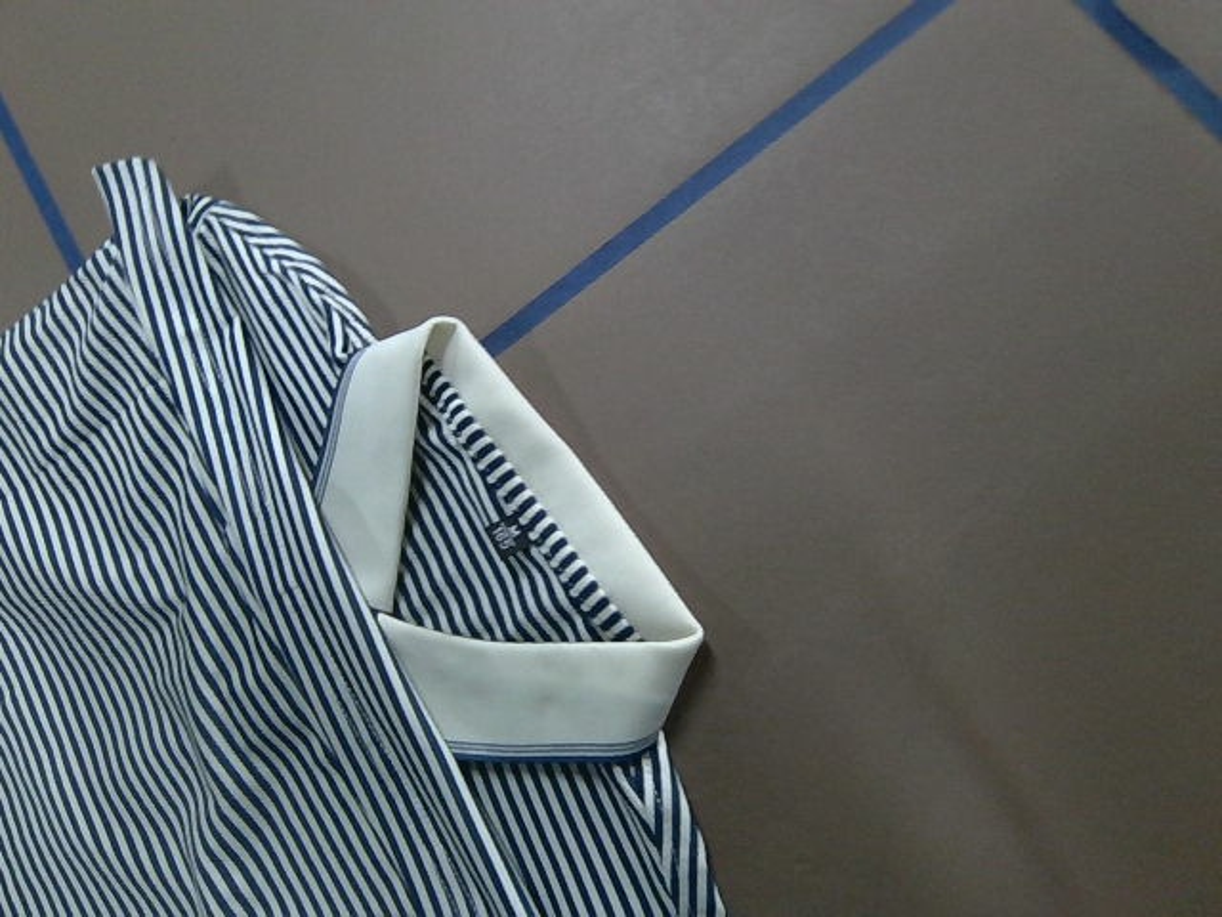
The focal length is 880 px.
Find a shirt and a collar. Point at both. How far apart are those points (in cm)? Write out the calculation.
Shirt: pixel (346, 654), depth ≈ 32.1 cm
Collar: pixel (548, 702), depth ≈ 30.7 cm
Offset in the image plane ≈ 7.6 cm
Depth offset = 32.1 - 30.7 = 1.4 cm
Straight-line distance = √(offset in the image plane² + depth offset²) = √(7.6² + 1.4²) = 7.7 cm
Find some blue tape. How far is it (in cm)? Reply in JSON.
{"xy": [673, 211], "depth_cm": 33.5}
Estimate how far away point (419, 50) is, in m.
0.377
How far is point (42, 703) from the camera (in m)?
0.370
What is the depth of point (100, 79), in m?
0.422
